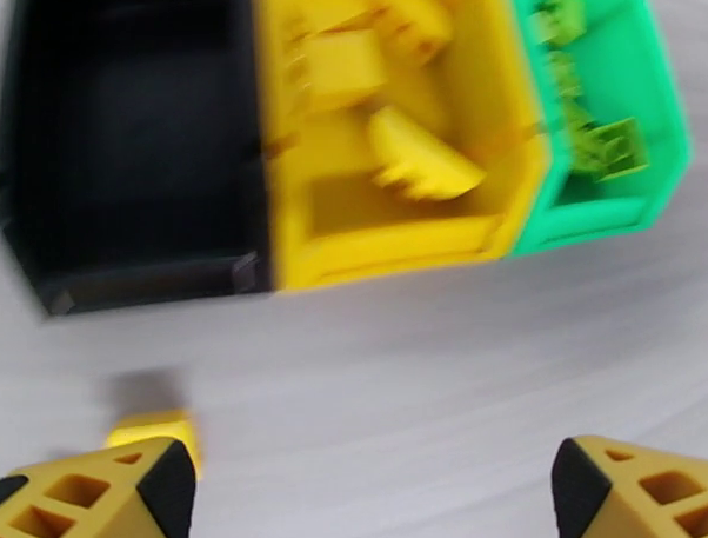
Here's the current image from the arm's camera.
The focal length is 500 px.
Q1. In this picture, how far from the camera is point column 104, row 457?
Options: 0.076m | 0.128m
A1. 0.076m

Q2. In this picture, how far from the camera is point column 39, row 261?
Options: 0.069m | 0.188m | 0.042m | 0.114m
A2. 0.188m

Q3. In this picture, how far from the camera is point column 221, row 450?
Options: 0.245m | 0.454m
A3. 0.245m

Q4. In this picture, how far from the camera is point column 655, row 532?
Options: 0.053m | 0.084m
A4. 0.053m

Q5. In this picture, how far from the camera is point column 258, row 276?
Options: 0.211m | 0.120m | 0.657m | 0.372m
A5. 0.211m

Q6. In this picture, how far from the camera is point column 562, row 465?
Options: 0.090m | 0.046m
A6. 0.090m

